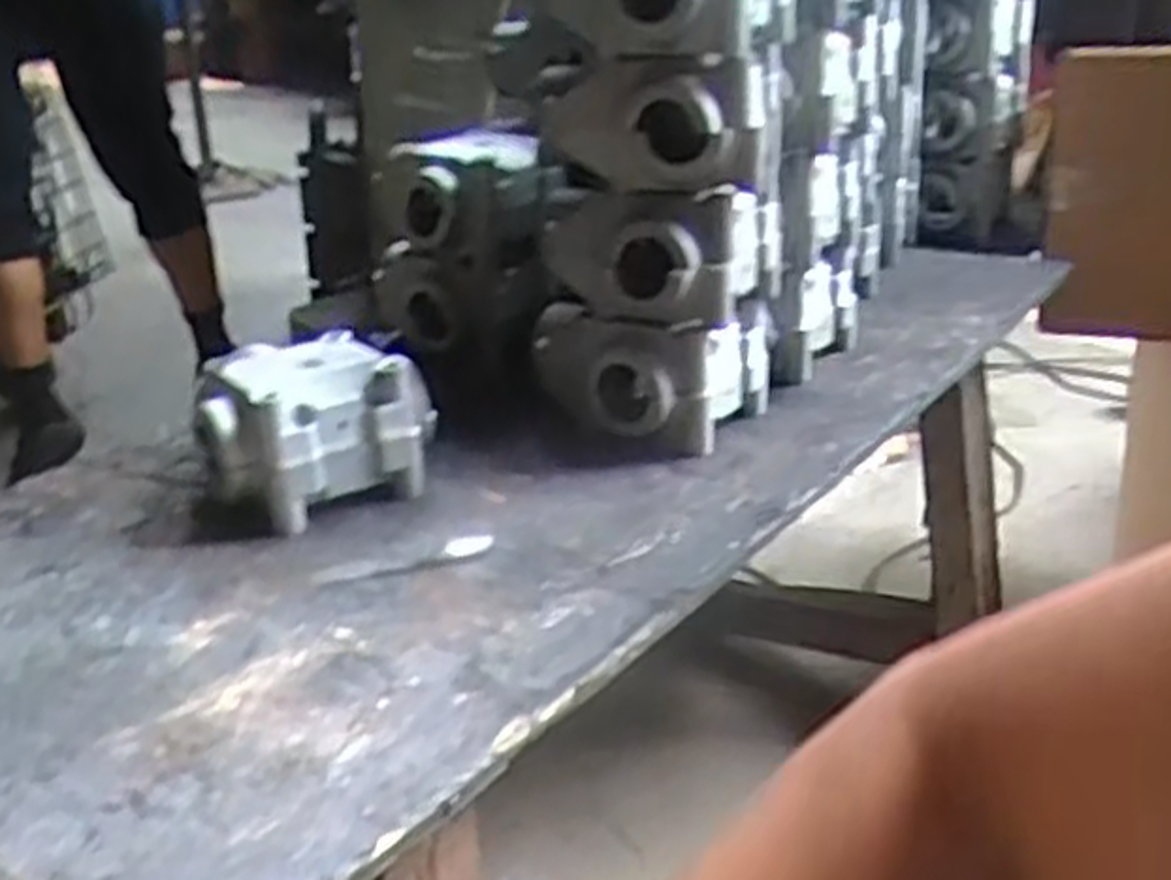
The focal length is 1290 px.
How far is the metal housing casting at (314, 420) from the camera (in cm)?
80.1
